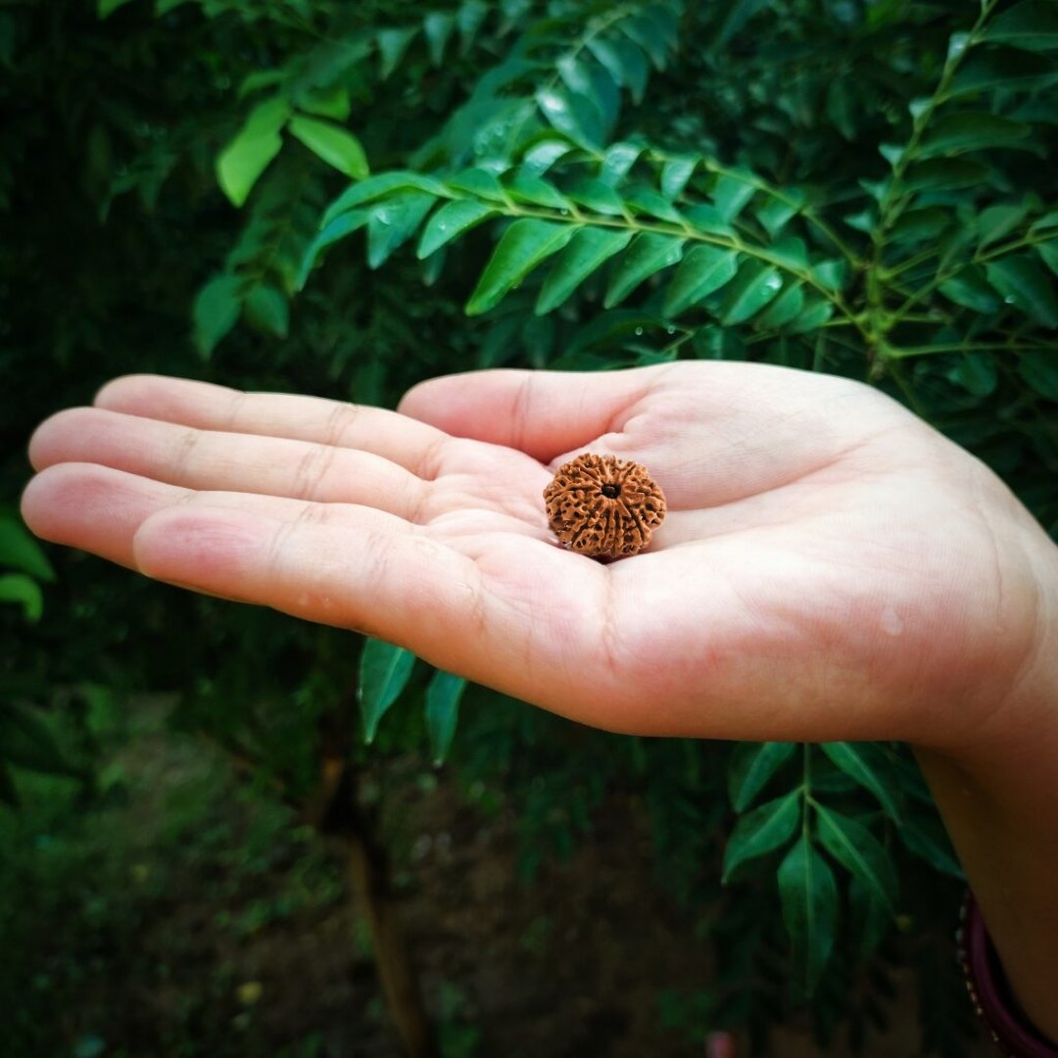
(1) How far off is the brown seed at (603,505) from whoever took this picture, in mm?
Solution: approximately 254 millimetres
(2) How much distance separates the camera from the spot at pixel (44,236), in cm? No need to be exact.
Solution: approximately 32 centimetres
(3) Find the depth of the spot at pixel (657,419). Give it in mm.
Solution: approximately 271 millimetres
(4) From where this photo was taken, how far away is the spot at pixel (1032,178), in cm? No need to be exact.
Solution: approximately 29 centimetres
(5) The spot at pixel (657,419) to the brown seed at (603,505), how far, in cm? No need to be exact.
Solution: approximately 3 centimetres
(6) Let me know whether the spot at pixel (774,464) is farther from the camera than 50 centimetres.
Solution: no
